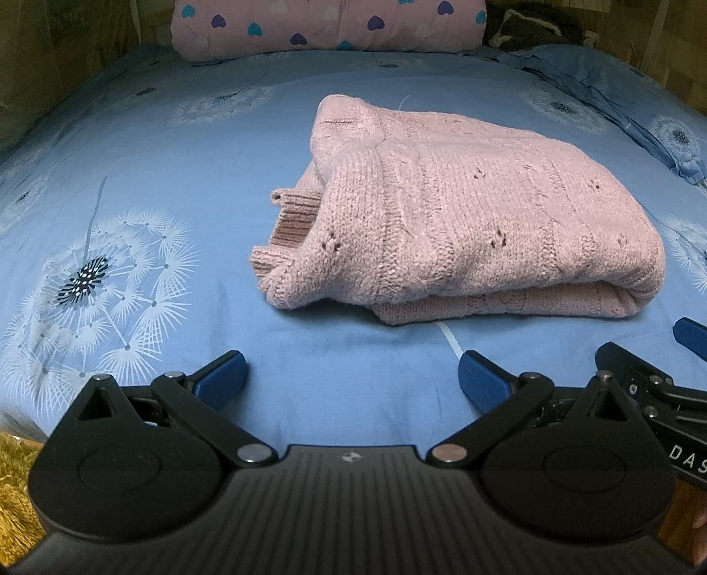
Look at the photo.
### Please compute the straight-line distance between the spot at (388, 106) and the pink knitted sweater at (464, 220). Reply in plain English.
Measured point to point, the spot at (388, 106) and the pink knitted sweater at (464, 220) are 329 millimeters apart.

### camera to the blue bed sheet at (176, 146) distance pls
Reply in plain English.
The estimated depth of the blue bed sheet at (176, 146) from the camera is 350 millimeters.

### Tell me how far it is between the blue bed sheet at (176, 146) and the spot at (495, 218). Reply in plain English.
A straight line from the blue bed sheet at (176, 146) to the spot at (495, 218) would be 383 millimeters long.

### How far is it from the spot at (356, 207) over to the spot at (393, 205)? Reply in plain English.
Taking depth into account, the spot at (356, 207) and the spot at (393, 205) are 18 millimeters apart.

